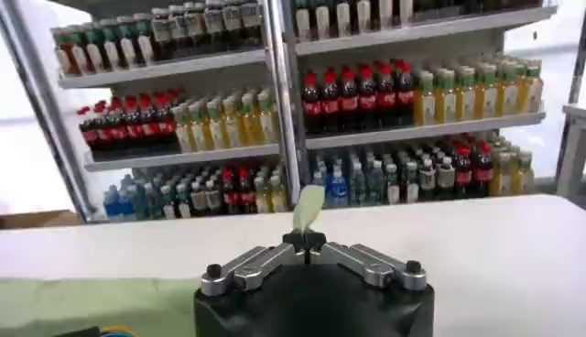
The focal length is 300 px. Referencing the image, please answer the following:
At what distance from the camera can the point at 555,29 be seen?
1430mm

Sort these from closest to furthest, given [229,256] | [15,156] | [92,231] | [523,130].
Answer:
[229,256] → [92,231] → [523,130] → [15,156]

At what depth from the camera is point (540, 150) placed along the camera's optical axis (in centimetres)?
158.1

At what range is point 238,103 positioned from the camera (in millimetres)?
1254

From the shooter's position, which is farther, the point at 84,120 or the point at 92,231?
the point at 84,120

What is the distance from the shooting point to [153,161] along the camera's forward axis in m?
1.276

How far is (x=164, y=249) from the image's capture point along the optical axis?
482 millimetres

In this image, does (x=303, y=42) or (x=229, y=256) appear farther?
(x=303, y=42)

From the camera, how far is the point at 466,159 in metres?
1.193

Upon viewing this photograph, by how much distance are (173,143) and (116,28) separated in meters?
0.486

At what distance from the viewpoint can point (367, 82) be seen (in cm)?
115.1

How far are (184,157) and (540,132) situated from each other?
1.765 meters

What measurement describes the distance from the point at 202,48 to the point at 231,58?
0.476 feet

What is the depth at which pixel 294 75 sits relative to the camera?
3.660ft

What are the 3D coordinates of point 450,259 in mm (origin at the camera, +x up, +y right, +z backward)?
(-106, 193, -377)

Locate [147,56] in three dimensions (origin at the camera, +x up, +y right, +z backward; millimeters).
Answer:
(466, -589, -1190)

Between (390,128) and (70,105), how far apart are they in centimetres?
197.6

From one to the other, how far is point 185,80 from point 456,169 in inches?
50.57

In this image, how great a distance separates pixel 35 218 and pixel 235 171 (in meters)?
1.804

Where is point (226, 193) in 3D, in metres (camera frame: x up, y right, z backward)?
(-0.083, -0.305, -1.318)

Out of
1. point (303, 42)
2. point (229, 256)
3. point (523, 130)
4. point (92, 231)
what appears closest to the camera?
point (229, 256)

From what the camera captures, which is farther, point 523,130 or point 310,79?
point 523,130

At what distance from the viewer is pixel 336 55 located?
1366 mm
